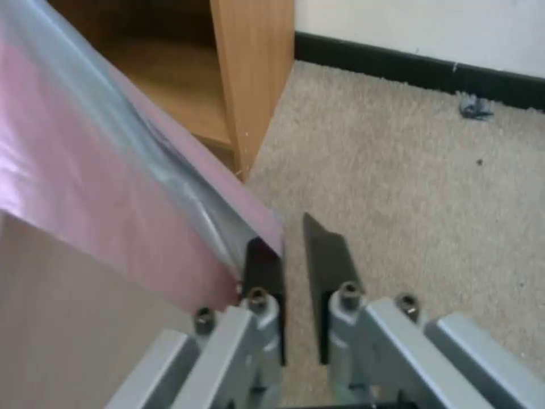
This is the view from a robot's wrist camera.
**Looking at this photo, what's the depth of point (355,124) (millimeters)? A rough figure will do. Write numbers in words.**
Five hundred eighty-two millimetres.

**Tell me the distance between the camera and point (298,338). Use millimeters. A rough figure will do. Write numbers in words.**
Three hundred eighty-eight millimetres.

**what is distance between point (436,48) and point (298,338)
Use millimeters. A rough figure will do. Write numbers in words.**
Five hundred thirty-six millimetres.

**What's the straight distance from point (466,173) over to point (526,340) (millimeters)? A rough figure will do. Write numbers in words.**
Two hundred thirty-four millimetres.

**How far does point (260,171) sit from point (336,158) (millimeters)? A rough figure will do. Write numbers in words.**
One hundred fifty millimetres.

**Guess how far point (466,173) is from the lens. Use millimeters. A rough figure will do. Write numbers in words.**
Five hundred twenty-six millimetres.

**What's the range from the camera to point (526,340) (millimeters)? A rough figure will do. Write numbers in words.**
Three hundred ninety-five millimetres.

